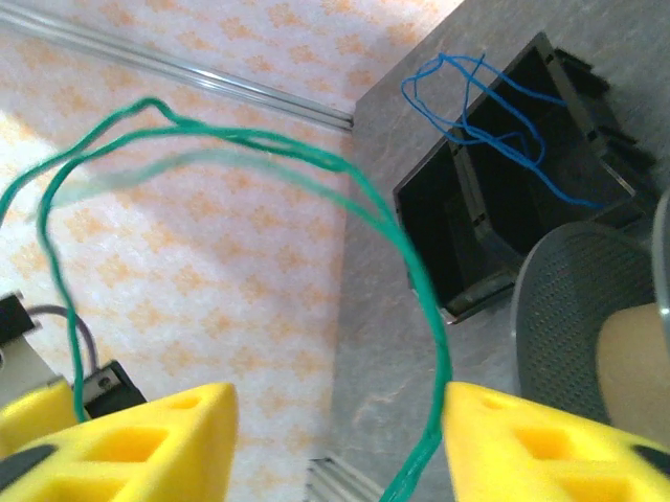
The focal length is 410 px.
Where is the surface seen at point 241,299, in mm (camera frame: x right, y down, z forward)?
(-191, 101, 797)

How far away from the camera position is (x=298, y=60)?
0.761 m

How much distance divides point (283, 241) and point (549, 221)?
554 mm

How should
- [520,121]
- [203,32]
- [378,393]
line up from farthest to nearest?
[203,32] > [378,393] > [520,121]

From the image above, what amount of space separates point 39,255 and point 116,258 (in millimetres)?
113

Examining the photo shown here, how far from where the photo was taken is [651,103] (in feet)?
1.099

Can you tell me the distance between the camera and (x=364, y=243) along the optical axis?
0.749 metres

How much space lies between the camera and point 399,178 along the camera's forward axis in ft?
2.211

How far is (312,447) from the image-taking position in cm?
81.6

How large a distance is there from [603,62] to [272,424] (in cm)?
75.9

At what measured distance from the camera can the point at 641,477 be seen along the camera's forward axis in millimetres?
56

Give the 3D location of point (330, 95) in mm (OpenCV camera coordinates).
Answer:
(-19, -323, 867)

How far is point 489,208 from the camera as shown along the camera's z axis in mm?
382

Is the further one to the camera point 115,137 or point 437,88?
point 115,137

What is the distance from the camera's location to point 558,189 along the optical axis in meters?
0.398

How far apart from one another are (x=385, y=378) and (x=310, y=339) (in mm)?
264

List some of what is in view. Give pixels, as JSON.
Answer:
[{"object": "green cable", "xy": [445, 377]}]

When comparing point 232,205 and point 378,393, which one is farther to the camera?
point 232,205
